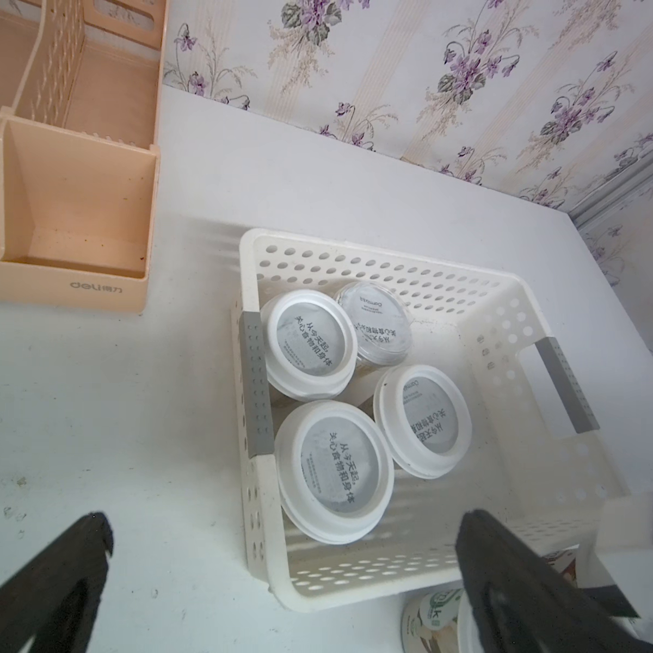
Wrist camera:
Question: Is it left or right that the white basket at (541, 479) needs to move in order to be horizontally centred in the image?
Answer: left

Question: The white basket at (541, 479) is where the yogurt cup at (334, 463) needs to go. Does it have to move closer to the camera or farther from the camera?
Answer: farther

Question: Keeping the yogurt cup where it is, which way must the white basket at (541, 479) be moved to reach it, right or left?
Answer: left

